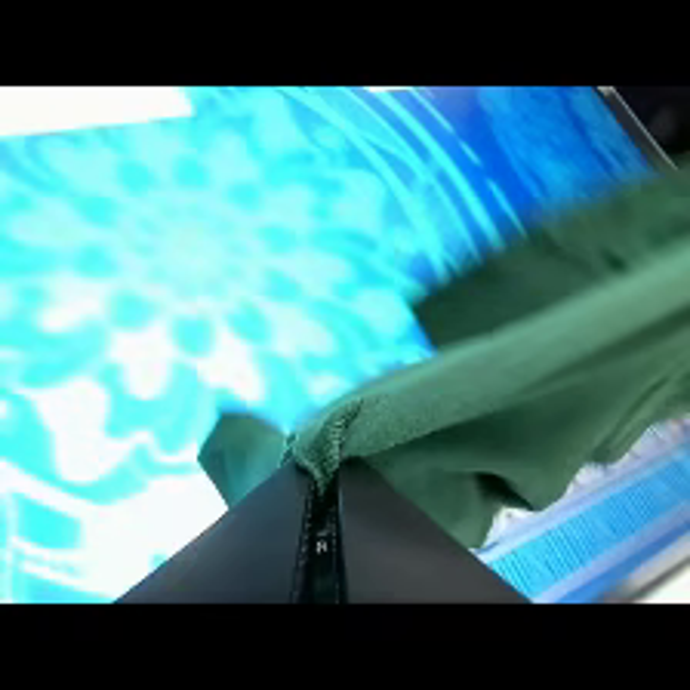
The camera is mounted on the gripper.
camera depth of the spot at pixel [127, 143]: 83 centimeters
camera depth of the spot at pixel [69, 284]: 72 centimeters
camera depth of the spot at pixel [466, 229]: 94 centimeters
camera depth of the spot at pixel [26, 149]: 78 centimeters
camera depth of the spot at pixel [167, 226]: 79 centimeters
camera depth of the spot at pixel [207, 383]: 72 centimeters
the spot at pixel [167, 226] to the spot at pixel [466, 229] dist: 38 centimeters
